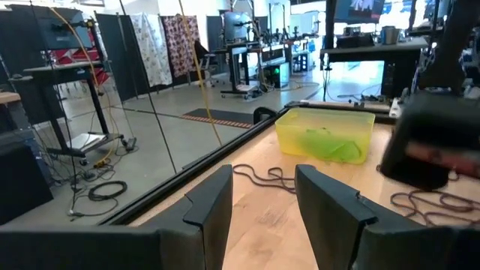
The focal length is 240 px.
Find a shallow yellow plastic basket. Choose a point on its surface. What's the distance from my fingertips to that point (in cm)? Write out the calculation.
Where the fingertips would meet: pixel (264, 179), depth ~ 11.0 cm
Shallow yellow plastic basket: pixel (324, 134), depth ~ 46.2 cm
Forward = object depth - fingertip depth = 46.2 - 11.0 = 35.2 cm
Right of the fingertips ~ 14.6 cm
Down from the fingertips ~ -2.4 cm
Distance = sqrt(forward**2 + right**2 + down**2) = sqrt(35.2**2 + 14.6**2 + (-2.4)**2) = 38.2 cm
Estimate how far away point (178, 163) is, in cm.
235.5
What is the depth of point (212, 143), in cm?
269.6
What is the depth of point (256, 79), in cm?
481.7
